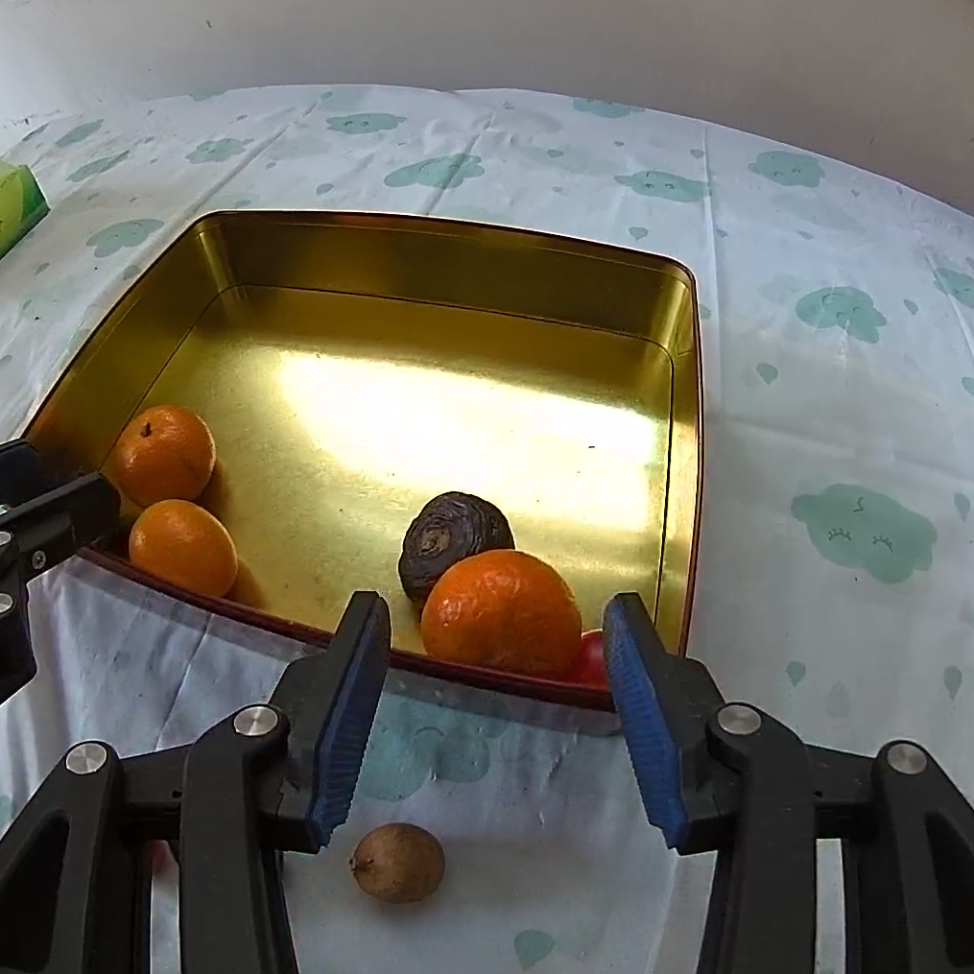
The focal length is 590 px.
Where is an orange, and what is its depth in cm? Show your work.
Position in the image: (500, 608)
Endpoints: (429, 596), (581, 622)
Size in the image = sqrt((581 - 429)**2 + (622 - 596)**2) = 154 px
Physical size ~ 4.0 cm
Depth = focal length * physical size / size in the image = 590 * 4.0 / 154 = 15.3 cm
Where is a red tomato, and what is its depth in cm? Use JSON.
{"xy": [585, 665], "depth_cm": 14.9}
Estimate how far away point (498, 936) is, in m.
0.13
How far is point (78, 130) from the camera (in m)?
0.49
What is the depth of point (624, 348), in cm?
26.3
